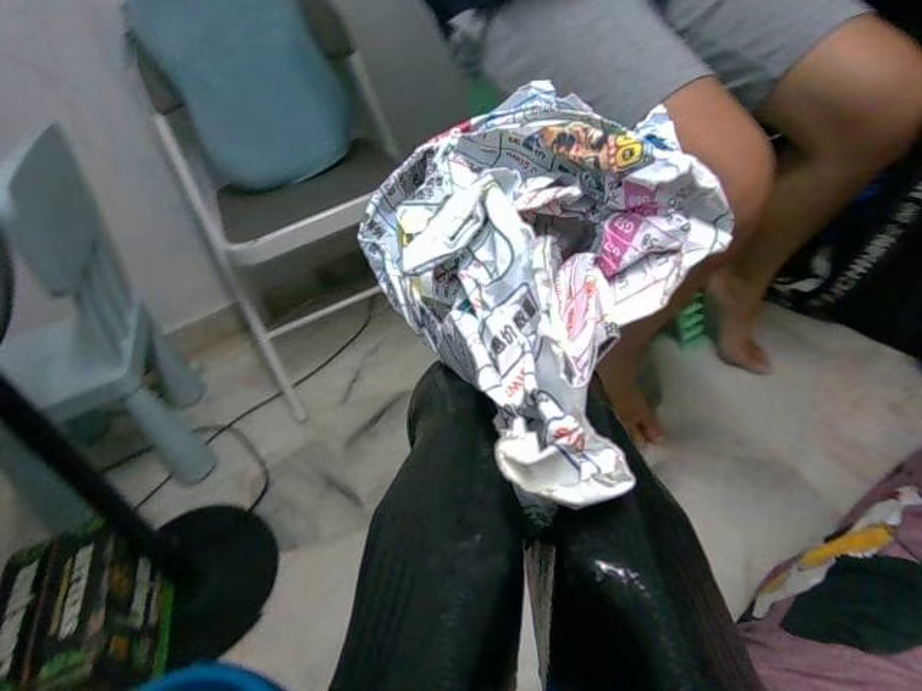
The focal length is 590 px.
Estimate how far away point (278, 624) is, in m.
0.874
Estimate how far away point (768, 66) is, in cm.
67.1
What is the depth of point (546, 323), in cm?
6.8
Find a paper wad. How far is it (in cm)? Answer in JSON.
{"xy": [545, 223], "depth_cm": 8.2}
